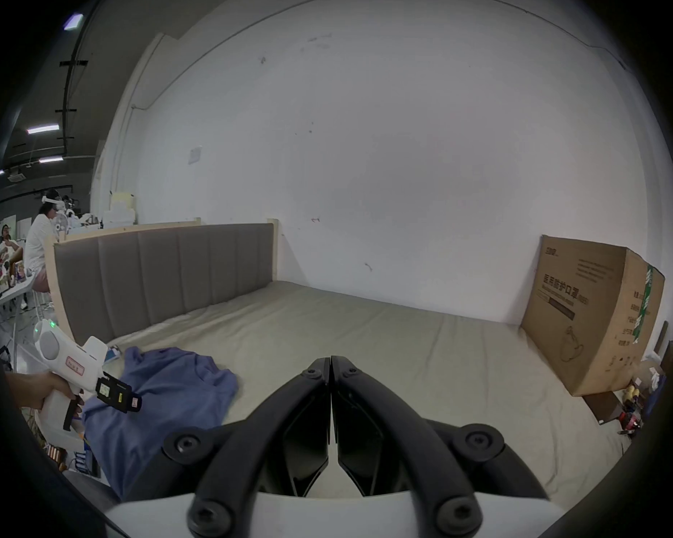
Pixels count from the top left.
<question>Pixel 480,389 and pixel 351,168: which one is nearer to the camera? Return JSON.</question>
<answer>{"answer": "pixel 480,389"}</answer>
<question>Pixel 284,224 and pixel 434,415: which one is nearer to the camera? Return JSON.</question>
<answer>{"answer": "pixel 434,415"}</answer>
<question>Pixel 196,352 and pixel 474,212: which one is nearer to the camera? Return JSON.</question>
<answer>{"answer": "pixel 196,352"}</answer>
<question>How much distance lies between pixel 434,415 and pixel 501,307, point to point? Answer in mm. Return JSON.</question>
<answer>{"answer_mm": 822}</answer>
<question>How far is pixel 284,224 located from pixel 480,389? Answer in mm. Return JSON.</question>
<answer>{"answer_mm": 1246}</answer>
